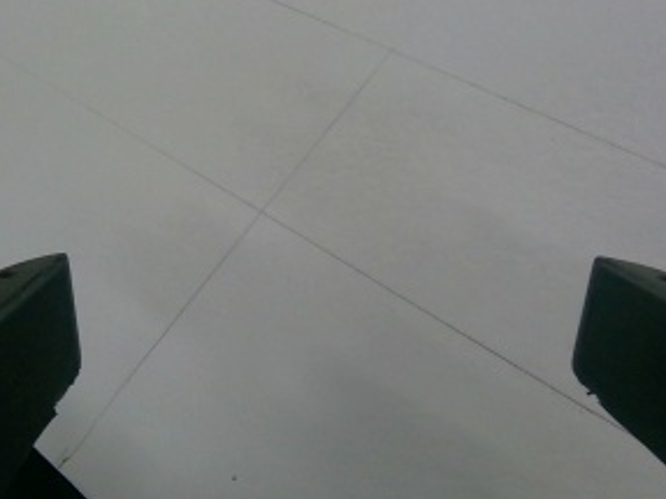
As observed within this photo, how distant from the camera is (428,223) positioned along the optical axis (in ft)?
0.608

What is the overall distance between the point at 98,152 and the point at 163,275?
6.5cm

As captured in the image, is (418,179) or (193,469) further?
(418,179)

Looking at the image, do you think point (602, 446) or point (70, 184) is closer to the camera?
point (602, 446)

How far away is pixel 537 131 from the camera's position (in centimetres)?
20.0

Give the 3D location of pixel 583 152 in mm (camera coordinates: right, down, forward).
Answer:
(92, -36, 196)

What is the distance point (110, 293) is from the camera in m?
0.176

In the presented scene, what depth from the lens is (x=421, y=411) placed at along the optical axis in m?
0.160

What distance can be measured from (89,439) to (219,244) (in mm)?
78

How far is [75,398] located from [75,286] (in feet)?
0.133

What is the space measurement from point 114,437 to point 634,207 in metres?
0.192

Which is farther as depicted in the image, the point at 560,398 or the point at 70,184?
the point at 70,184

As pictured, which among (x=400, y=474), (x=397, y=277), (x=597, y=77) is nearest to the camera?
(x=400, y=474)

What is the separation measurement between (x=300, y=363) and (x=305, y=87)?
11.5cm

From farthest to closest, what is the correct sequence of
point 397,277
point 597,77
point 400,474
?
point 597,77 > point 397,277 > point 400,474

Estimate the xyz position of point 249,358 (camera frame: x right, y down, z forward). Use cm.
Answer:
(-2.8, 3.6, 16.6)

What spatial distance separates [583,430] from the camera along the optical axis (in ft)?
0.518

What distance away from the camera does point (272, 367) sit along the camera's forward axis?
165 mm

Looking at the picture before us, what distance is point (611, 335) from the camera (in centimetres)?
8.9

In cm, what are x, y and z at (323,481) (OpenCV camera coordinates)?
(-0.3, 7.0, 15.2)

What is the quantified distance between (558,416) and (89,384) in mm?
150

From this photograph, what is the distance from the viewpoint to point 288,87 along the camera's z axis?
0.693 ft

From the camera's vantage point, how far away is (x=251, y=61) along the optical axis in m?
0.218
